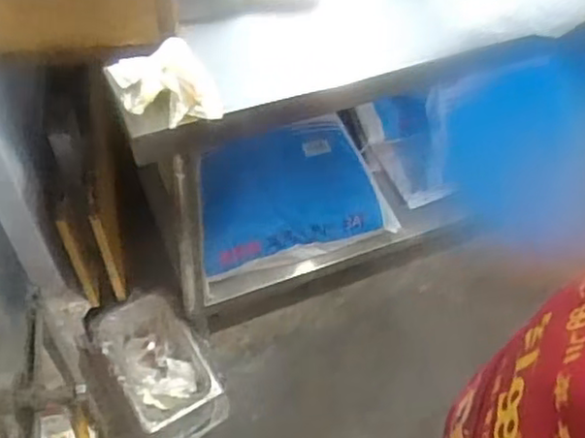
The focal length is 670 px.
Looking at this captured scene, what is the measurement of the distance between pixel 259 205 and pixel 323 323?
1.176ft

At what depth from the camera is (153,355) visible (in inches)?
54.67

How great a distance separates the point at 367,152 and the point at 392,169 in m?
0.068

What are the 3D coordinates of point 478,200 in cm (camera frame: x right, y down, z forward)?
(41.7, -4.2, 149.0)

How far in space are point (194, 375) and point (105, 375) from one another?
17.3 cm

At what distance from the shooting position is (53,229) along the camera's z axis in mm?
1128

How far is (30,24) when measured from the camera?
0.761 metres

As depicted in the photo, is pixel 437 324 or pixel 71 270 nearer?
pixel 71 270

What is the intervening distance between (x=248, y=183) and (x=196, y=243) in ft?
0.927

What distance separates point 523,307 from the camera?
1.637 meters

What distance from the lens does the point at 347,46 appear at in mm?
1054

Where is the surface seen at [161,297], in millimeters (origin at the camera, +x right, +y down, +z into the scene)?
(-279, 166, 1423)

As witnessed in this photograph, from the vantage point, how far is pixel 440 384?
1504 millimetres

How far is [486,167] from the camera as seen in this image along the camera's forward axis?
1443 mm

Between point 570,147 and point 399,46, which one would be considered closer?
point 399,46

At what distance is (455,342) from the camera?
5.163ft

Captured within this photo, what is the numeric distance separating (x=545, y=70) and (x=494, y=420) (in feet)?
3.174

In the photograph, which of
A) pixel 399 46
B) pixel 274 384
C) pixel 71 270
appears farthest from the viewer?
pixel 274 384

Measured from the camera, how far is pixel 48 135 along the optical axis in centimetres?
103.4

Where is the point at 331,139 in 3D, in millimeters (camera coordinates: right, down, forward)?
(86, -178, 1472)

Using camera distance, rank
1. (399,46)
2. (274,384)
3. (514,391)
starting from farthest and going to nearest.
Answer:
(274,384)
(399,46)
(514,391)

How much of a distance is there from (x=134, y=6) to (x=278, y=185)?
2.191 ft

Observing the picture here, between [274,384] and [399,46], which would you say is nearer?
[399,46]
